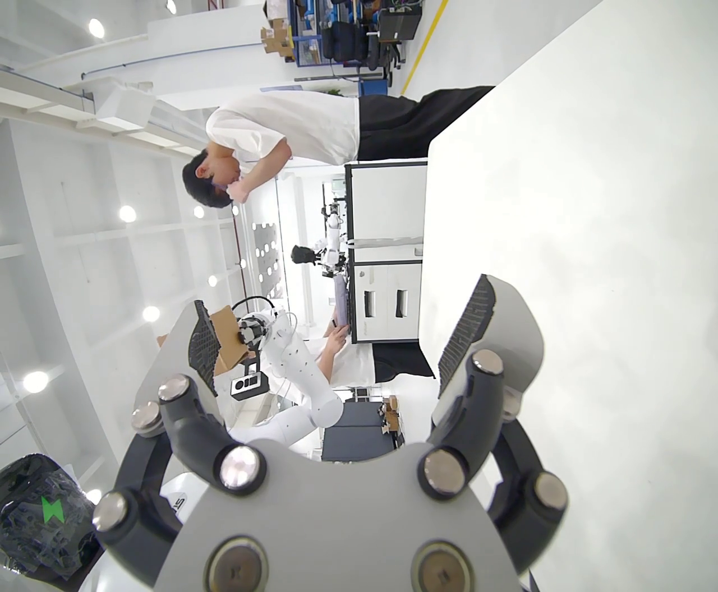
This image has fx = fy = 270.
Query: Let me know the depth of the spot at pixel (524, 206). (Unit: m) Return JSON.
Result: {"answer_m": 0.32}
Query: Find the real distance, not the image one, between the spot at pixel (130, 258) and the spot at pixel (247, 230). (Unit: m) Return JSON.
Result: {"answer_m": 2.79}
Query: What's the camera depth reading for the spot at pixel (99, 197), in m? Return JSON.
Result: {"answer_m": 5.70}
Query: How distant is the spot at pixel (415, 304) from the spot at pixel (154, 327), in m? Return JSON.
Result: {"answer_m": 7.70}
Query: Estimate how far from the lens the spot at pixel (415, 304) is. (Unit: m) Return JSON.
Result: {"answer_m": 1.11}
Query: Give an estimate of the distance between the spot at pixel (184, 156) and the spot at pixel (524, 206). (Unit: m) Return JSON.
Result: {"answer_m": 9.10}
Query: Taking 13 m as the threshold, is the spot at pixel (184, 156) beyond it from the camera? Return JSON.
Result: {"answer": false}
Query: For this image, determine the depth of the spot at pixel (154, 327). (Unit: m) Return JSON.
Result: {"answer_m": 6.76}
